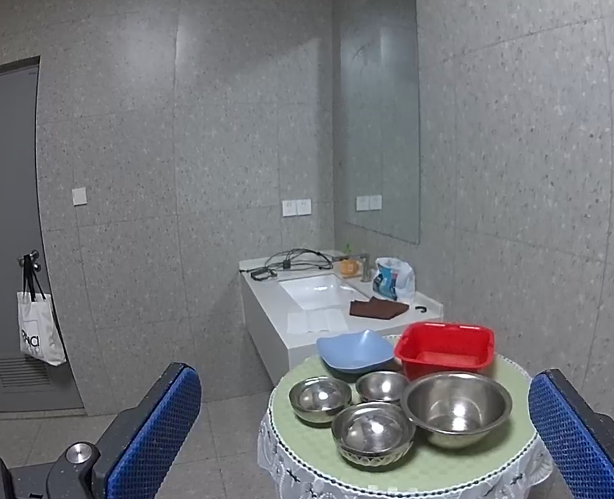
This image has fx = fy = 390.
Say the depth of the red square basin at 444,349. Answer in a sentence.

The red square basin at 444,349 sits 94.9 cm from the camera.

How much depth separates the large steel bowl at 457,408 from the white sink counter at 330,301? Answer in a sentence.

Measured from the camera, the white sink counter at 330,301 sits behind the large steel bowl at 457,408 by 97.3 cm.

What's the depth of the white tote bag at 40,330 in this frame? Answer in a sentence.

The estimated depth of the white tote bag at 40,330 from the camera is 179.1 cm.

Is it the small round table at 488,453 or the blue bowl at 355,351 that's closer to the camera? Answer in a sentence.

Out of the small round table at 488,453 and the blue bowl at 355,351, closest to the camera is the small round table.

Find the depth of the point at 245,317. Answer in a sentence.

Measured from the camera, the point at 245,317 is 226.6 cm away.

